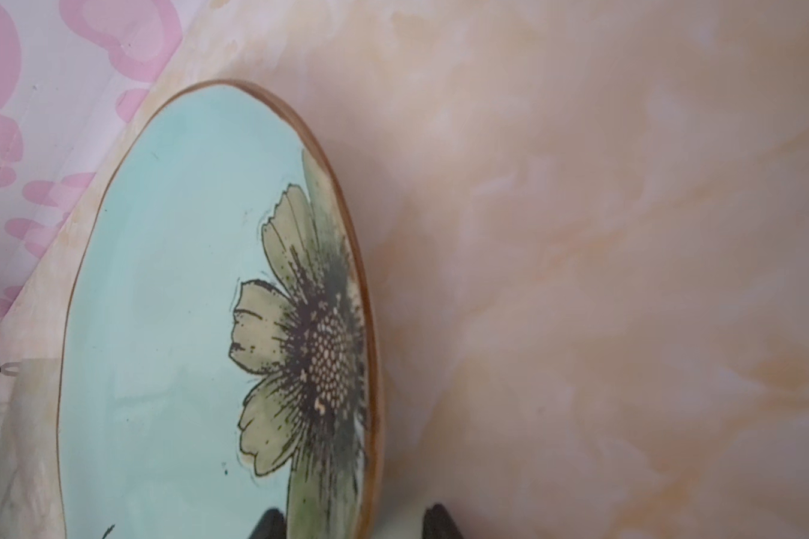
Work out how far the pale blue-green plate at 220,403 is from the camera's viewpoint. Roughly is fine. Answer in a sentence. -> The pale blue-green plate lies at roughly 6 in from the camera.
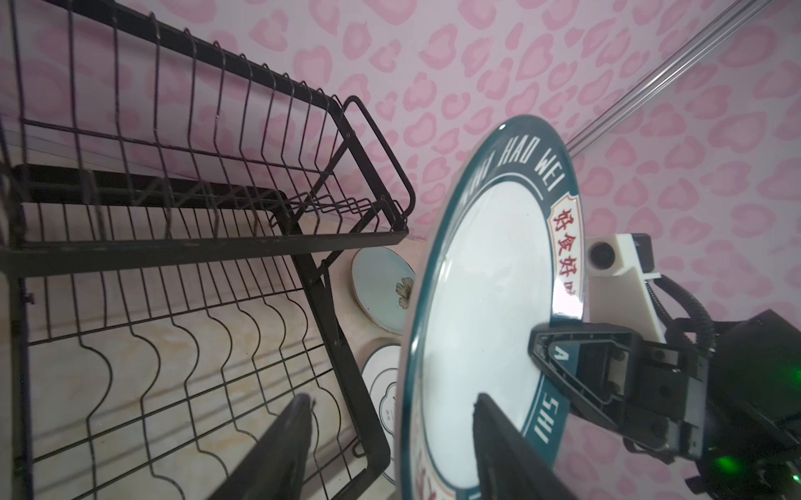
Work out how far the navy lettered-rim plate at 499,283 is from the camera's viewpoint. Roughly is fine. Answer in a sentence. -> The navy lettered-rim plate at 499,283 lies at roughly 6 in from the camera.
